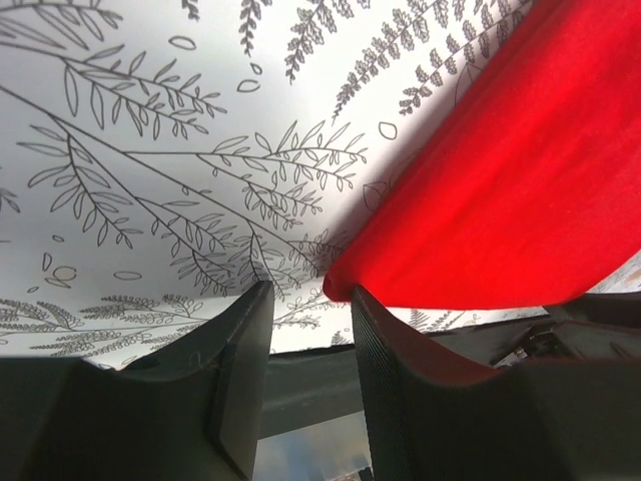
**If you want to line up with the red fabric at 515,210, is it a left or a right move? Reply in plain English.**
With respect to the fingers, the red fabric at 515,210 is located on the right.

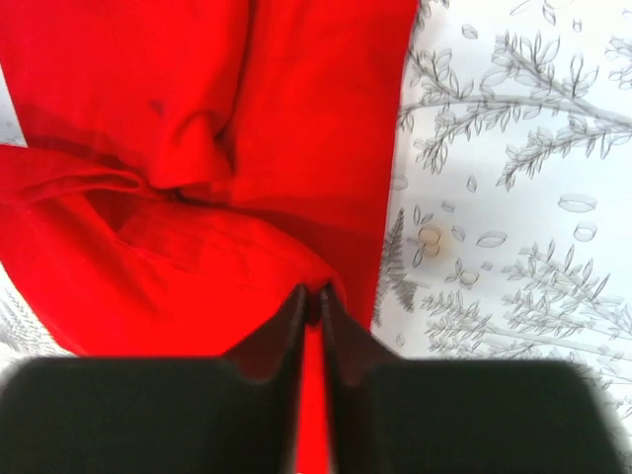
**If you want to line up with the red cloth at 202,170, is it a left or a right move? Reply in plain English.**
With respect to the fingers, the red cloth at 202,170 is located on the left.

